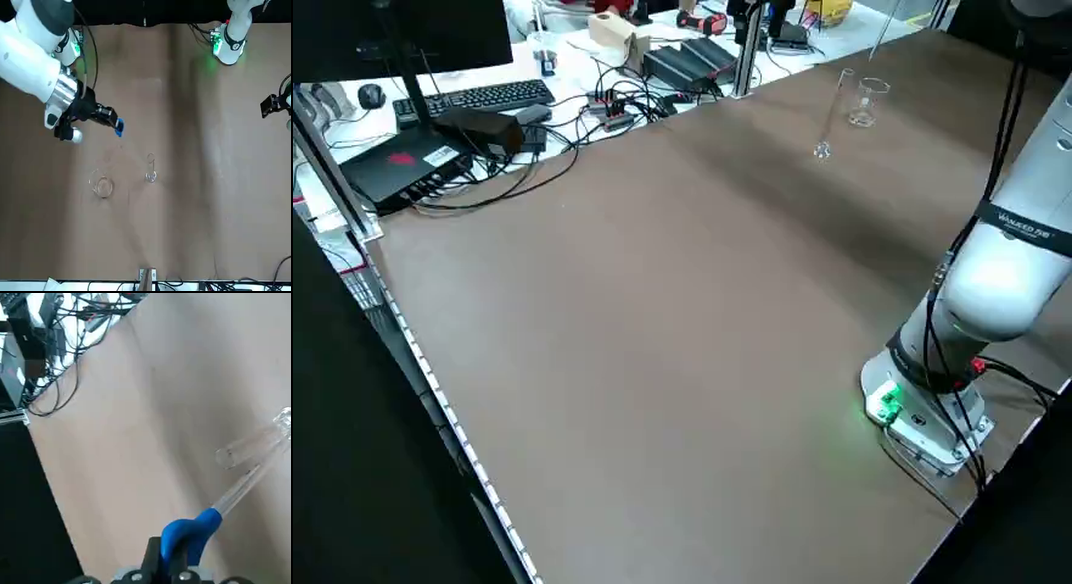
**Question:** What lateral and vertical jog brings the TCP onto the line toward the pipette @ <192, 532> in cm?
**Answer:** right 1.2 centimeters, then up 1.0 centimeters

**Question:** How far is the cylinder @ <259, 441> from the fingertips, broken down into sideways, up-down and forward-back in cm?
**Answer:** right 12.2 centimeters, then up 3.3 centimeters, then forward 30.2 centimeters

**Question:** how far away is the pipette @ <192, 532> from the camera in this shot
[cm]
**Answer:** approximately 15.5 centimeters

